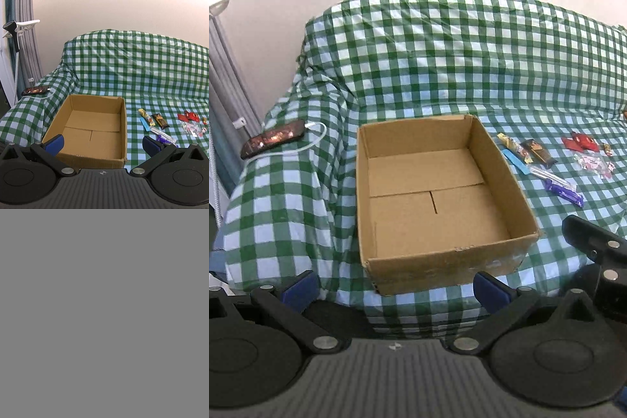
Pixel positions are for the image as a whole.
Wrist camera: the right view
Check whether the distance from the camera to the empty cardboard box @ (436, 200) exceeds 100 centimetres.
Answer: no
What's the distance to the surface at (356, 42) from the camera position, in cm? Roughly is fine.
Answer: 60 centimetres, roughly.
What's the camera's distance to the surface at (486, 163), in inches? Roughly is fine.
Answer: Close to 21 inches.
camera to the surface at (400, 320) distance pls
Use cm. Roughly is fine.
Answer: It's roughly 42 centimetres from the lens.
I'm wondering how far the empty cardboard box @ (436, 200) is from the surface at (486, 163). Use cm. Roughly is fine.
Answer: They're about 14 centimetres apart.
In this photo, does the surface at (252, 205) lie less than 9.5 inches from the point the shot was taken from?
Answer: no
